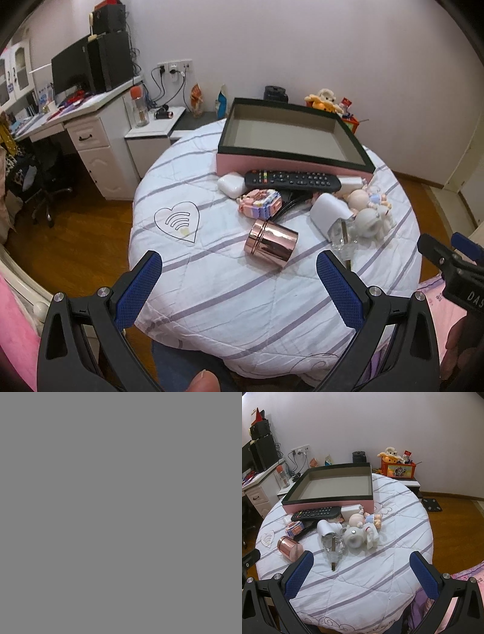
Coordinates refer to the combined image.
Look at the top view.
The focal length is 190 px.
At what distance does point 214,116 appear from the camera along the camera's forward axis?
1.13 metres

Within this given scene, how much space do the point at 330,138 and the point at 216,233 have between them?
1.249 feet

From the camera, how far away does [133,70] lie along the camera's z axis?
914 millimetres

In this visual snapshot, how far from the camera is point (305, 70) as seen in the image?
3.050 ft

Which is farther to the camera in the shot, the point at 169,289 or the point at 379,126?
the point at 379,126

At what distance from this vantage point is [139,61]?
882mm

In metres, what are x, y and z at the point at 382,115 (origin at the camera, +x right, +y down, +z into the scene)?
(1.166, -0.671, 1.049)

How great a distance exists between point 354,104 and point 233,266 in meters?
1.43

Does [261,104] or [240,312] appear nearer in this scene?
[240,312]

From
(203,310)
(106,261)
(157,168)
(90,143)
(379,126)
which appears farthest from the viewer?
(379,126)

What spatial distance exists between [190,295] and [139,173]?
3.915 feet

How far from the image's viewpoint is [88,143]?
762mm

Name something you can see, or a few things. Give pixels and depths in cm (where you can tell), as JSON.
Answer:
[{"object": "monitor", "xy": [71, 65]}, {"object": "rose-gold tin", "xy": [270, 242], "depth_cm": 19.3}, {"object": "pink brick toy", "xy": [260, 203], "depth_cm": 23.0}, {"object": "black remote", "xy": [292, 181], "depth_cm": 26.1}, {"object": "white earbud case", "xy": [232, 184], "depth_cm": 27.5}]

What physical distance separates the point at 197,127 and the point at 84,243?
3.569 feet

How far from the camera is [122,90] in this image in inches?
31.41

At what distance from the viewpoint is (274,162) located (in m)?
0.28

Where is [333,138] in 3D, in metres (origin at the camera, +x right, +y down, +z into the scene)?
(0.248, -0.153, 0.419)

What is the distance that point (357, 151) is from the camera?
32.4cm
